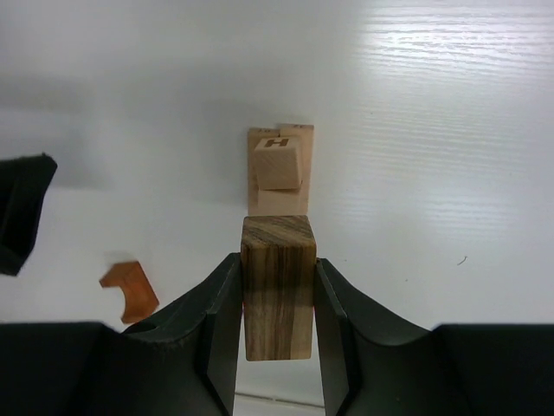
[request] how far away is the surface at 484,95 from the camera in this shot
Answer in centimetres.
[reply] 23.5 centimetres
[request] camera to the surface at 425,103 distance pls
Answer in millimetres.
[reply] 243 millimetres
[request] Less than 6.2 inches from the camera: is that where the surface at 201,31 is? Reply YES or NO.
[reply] NO
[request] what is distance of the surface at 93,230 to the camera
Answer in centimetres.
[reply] 34.4 centimetres
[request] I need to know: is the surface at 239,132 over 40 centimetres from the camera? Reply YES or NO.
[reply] NO
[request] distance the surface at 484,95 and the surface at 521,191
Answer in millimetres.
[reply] 83 millimetres
